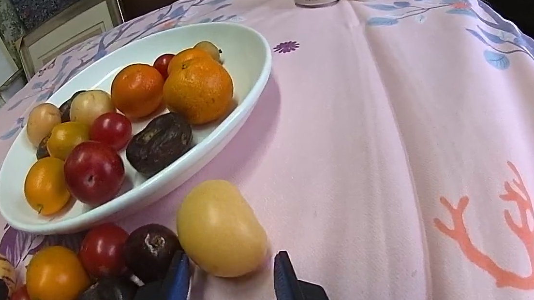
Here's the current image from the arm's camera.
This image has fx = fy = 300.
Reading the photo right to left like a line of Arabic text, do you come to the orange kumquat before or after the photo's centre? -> after
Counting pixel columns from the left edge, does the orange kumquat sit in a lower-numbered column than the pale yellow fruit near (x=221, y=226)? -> yes
